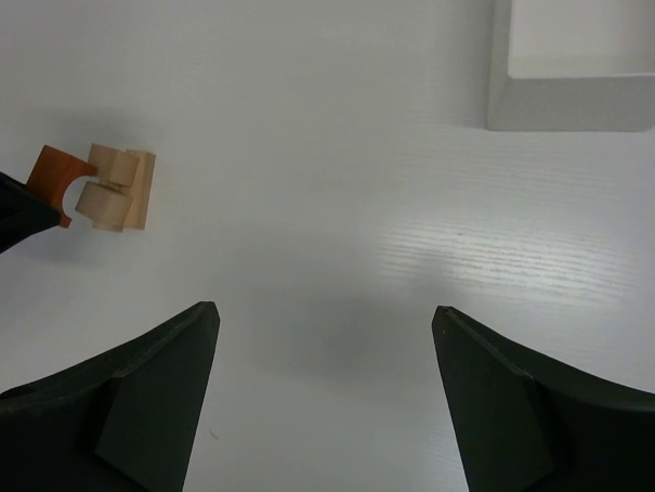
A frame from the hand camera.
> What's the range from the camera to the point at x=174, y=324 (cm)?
Somewhere near 12.1cm.
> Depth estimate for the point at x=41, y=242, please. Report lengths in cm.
Estimated at 44.6cm.
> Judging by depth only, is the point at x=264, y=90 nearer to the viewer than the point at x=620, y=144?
No.
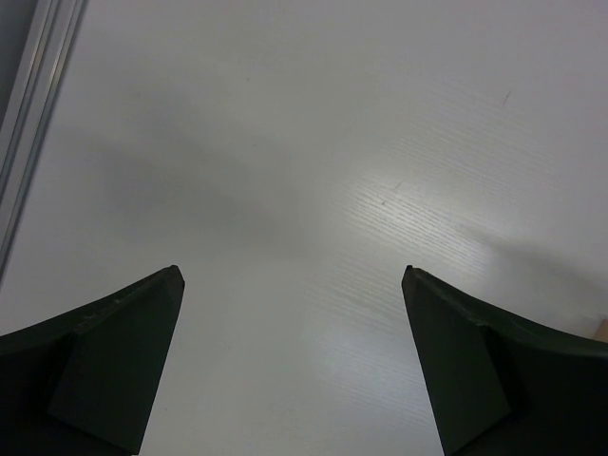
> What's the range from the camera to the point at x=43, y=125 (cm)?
Somewhere near 30.5cm.
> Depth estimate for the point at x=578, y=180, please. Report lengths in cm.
Estimated at 32.0cm.
